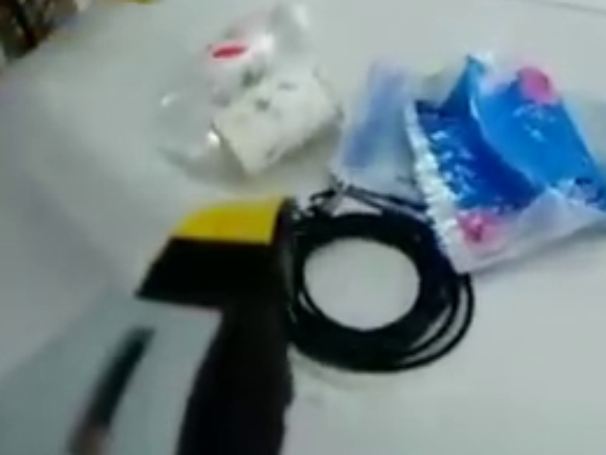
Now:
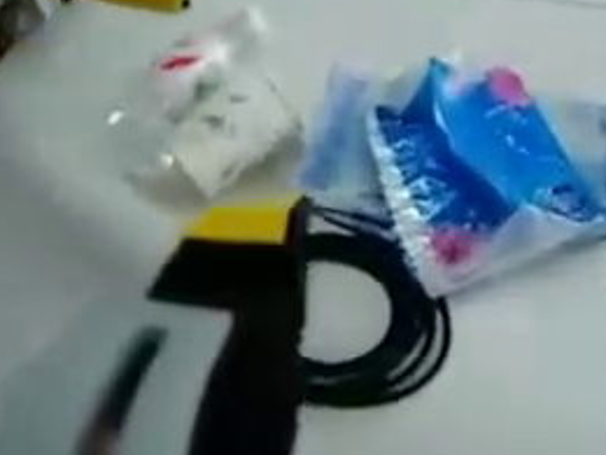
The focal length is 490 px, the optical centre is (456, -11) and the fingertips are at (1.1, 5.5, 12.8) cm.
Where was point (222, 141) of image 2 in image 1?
[267, 124]
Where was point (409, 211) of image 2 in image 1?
[441, 195]
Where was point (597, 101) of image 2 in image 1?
out of view
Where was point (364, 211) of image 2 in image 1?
[399, 194]
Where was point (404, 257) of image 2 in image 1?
[434, 237]
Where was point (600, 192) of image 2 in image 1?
out of view
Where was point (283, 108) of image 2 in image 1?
[326, 97]
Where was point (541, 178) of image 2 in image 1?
[565, 170]
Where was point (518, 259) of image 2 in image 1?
[540, 240]
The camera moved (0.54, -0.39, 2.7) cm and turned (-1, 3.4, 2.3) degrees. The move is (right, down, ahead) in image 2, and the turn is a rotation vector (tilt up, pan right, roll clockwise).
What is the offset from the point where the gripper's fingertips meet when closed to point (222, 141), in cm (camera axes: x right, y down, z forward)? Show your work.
Match in image 1: (267, 124)
Lens distortion: too large to triangulate
Depth by eye ≈ 26.0 cm
Right of the camera ≈ -14.1 cm
Down from the camera ≈ 9.1 cm
Offset = (right, down, depth) - fingertips = (-14.1, 9.1, 26.0) - (1.1, 5.5, 12.8) = (-15.2, 3.6, 13.2) cm
Between the fingers? no
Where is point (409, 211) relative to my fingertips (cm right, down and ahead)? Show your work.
Match in image 1: (441, 195)
Lens distortion: too large to triangulate
Depth by eye ≈ 25.8 cm
Right of the camera ≈ -2.7 cm
Down from the camera ≈ 12.6 cm
Offset = (right, down, depth) - fingertips = (-2.7, 12.6, 25.8) - (1.1, 5.5, 12.8) = (-3.8, 7.1, 13.0) cm
Between the fingers? no
